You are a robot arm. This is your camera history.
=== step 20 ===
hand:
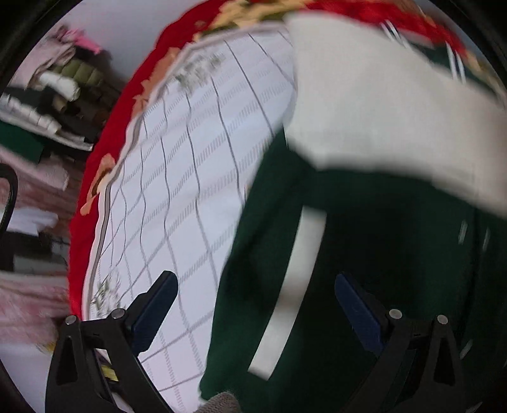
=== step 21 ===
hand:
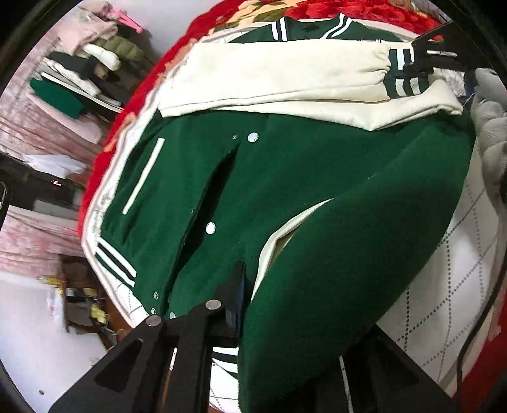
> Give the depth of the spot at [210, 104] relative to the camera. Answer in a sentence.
Along the camera's viewing axis, the spot at [210, 104] is 0.286 m out.
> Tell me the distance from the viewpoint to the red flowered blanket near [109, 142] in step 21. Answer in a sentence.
The distance between the lens and the red flowered blanket near [109, 142] in step 21 is 0.520 m.
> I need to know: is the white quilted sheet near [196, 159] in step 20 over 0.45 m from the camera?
no
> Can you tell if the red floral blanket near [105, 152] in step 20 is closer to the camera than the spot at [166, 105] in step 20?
no
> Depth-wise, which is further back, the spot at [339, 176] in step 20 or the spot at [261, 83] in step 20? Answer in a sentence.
Of the spot at [339, 176] in step 20 and the spot at [261, 83] in step 20, the one farther from the camera is the spot at [261, 83] in step 20.
